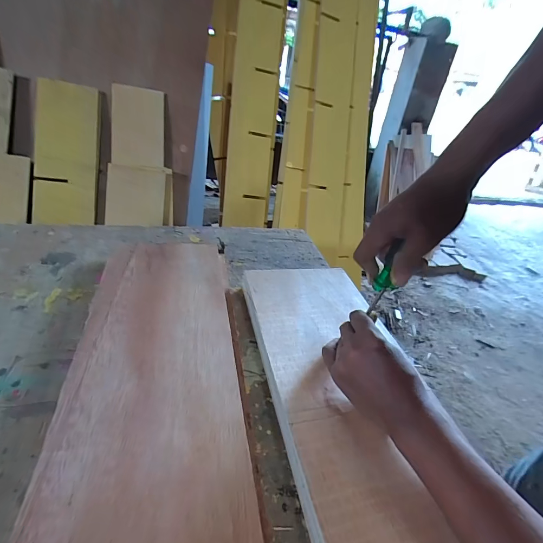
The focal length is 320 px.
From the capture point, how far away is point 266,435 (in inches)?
14.81

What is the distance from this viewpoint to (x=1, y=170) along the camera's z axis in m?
1.092

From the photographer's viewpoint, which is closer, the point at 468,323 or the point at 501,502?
the point at 501,502

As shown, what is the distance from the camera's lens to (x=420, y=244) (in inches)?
12.52

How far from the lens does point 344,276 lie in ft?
1.993

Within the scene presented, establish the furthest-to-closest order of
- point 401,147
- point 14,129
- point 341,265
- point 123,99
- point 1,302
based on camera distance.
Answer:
point 401,147 → point 341,265 → point 123,99 → point 14,129 → point 1,302

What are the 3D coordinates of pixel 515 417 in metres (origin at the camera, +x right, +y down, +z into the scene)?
(1.128, 0.674, 1.464)

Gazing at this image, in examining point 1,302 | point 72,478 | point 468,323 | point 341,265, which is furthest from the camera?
point 468,323

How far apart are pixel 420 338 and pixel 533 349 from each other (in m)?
0.697

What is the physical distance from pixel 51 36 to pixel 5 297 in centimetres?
114.8

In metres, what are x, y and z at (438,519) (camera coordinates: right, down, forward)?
(0.157, 0.233, 0.297)

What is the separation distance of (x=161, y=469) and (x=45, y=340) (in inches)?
10.43

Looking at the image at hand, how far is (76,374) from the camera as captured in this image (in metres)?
0.373

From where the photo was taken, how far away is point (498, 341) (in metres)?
1.899

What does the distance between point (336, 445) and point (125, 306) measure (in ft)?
1.146

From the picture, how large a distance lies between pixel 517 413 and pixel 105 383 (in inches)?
71.95

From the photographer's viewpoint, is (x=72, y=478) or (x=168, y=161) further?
(x=168, y=161)

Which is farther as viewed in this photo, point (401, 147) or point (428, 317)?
point (401, 147)

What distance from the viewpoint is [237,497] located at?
29.2 centimetres

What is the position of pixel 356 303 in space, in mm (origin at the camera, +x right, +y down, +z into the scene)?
(146, 55, 543)

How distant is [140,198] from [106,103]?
396 mm

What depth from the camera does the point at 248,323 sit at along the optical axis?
0.515 m

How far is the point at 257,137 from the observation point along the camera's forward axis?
150.2 cm
